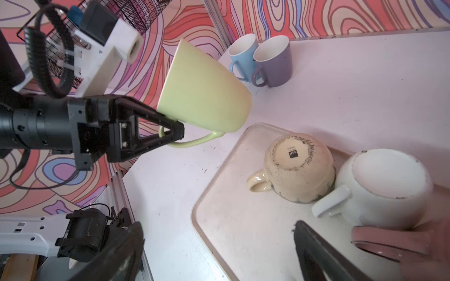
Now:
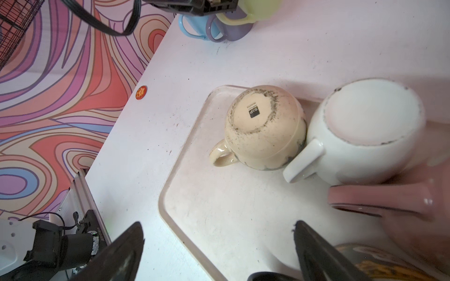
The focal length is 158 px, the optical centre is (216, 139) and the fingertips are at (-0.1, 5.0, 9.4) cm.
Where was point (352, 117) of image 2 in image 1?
[374, 174]
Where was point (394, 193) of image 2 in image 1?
[406, 238]
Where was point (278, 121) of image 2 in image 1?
[313, 165]
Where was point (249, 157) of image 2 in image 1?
[285, 189]
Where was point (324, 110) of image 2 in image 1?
[352, 164]
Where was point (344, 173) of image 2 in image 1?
[366, 217]
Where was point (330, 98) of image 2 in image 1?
[358, 157]
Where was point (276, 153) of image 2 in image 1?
[309, 190]
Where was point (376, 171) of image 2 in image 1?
[393, 220]
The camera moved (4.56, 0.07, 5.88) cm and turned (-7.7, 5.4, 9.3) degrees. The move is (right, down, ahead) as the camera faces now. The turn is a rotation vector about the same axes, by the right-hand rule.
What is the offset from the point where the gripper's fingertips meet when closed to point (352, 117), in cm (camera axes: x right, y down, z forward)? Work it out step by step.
In image 1: (374, 174)
Lens distortion: small, but non-square pixels can throw off triangulation
Depth by eye ≈ 11.3 cm
Right of the camera = (x - centre x) × depth / focal length = (352 - 216) × 11.3 / 158 = 9.7 cm
Down from the camera = (y - centre y) × depth / focal length = (117 - 139) × 11.3 / 158 = -1.6 cm
Offset = (right, down, depth) - fingertips = (9.7, -1.6, 11.3) - (-0.1, 5.0, 9.4) = (9.8, -6.6, 1.9) cm
If I closed now, would that point be between the fingertips? no
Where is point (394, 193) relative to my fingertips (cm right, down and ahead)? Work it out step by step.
In image 1: (406, 238)
Lens distortion: small
Corrected for the turn = (406, 238) rotated by (7.7, -5.4, -9.3) degrees = (374, 178)
Shift in x = 374 - 394 = -20 px
Pixels from centre = 374 - 216 = 158 px
Depth = (focal length × move right - pixels from centre × move ahead) / shift = (158 × 4.56 - 158 × 5.88) / (-20) = (720.48 - 929.04) / (-20) = -208.56 / (-20) = 10.4 cm
Right of the camera ≈ 11.9 cm
Down from the camera ≈ 3.3 cm
Offset = (right, down, depth) - fingertips = (11.9, 3.3, 10.4) - (-0.1, 5.0, 9.4) = (12.0, -1.7, 1.0) cm
If I closed now, would that point be between the fingertips? no
